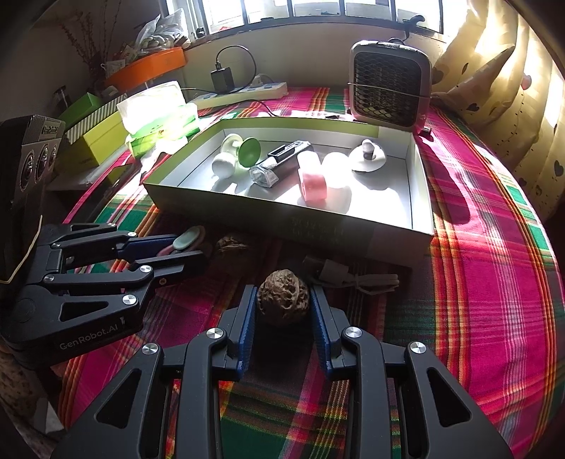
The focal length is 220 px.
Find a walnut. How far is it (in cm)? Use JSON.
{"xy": [283, 300], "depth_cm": 10.4}
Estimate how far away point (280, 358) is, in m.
0.107
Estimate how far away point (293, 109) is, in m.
0.341
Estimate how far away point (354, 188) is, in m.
0.183
